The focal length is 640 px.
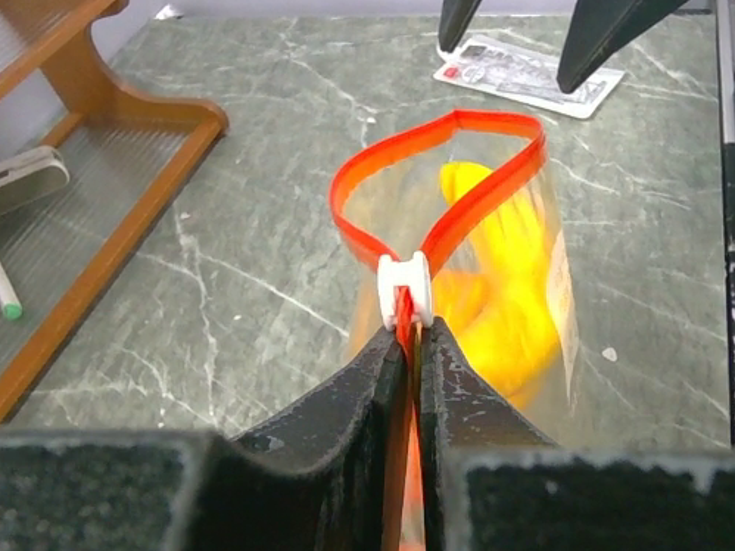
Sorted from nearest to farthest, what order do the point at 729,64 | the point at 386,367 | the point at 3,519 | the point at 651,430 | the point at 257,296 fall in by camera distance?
the point at 3,519
the point at 386,367
the point at 651,430
the point at 257,296
the point at 729,64

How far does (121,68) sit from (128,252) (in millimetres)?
340

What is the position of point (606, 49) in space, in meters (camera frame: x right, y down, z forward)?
(0.106, -0.101, 0.270)

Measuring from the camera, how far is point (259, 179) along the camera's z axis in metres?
0.60

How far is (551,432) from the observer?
14.82 inches

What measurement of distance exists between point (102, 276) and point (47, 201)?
160mm

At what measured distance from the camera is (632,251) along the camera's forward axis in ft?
1.47

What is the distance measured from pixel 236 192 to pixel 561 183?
0.954ft

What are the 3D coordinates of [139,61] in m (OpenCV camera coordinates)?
(-0.275, -0.262, 0.798)

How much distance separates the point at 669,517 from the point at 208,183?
24.05 inches

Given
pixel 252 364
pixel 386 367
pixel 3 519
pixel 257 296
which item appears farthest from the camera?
pixel 257 296

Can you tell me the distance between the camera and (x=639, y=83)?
564 mm

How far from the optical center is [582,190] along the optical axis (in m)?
0.50

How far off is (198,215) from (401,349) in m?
0.49

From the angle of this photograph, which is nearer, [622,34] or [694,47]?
[622,34]

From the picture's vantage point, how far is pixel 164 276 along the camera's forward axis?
54.5 centimetres

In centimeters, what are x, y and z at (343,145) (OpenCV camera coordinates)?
(-2.1, -12.3, 60.4)

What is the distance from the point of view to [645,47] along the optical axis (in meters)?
0.60

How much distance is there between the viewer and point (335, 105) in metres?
0.65

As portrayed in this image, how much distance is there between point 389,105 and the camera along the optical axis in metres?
0.63

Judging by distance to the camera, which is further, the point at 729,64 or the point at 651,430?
the point at 729,64

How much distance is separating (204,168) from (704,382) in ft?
1.56
